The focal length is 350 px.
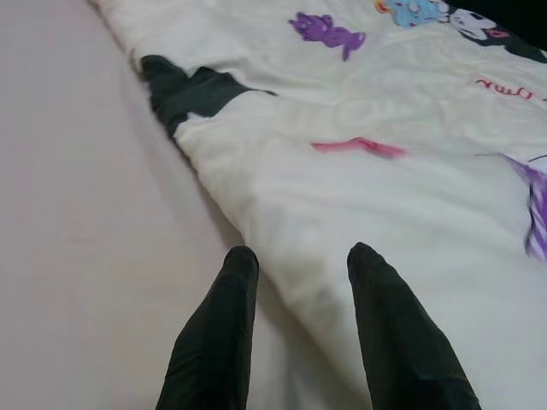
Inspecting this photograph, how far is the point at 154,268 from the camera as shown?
25.6 centimetres

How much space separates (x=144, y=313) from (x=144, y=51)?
274mm

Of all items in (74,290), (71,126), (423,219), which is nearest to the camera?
(423,219)

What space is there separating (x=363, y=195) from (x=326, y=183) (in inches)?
1.02

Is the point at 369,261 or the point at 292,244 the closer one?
the point at 369,261

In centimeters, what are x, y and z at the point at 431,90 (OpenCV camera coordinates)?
(17.3, -13.0, 38.6)

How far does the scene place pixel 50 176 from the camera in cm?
30.1

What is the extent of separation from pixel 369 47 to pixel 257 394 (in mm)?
423

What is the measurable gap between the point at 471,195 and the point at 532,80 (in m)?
0.307

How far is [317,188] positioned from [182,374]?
0.183m

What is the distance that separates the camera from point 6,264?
24.5 cm

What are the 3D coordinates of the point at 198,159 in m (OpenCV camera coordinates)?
(-0.064, -0.039, 0.284)

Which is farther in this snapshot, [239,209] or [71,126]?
[71,126]

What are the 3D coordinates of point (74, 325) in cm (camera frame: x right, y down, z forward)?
(-13.2, 7.8, 22.4)

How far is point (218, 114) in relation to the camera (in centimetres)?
31.2

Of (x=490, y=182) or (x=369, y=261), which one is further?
(x=490, y=182)

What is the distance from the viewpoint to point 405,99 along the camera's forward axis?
0.364m

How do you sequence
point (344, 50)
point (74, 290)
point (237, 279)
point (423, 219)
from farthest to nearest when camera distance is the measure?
point (344, 50)
point (74, 290)
point (423, 219)
point (237, 279)

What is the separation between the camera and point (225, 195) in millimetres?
257

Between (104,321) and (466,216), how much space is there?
23.7 cm

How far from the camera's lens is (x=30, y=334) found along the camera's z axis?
218mm

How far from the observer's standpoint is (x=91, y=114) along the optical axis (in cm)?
36.0

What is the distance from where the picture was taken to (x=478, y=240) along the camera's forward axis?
189 mm
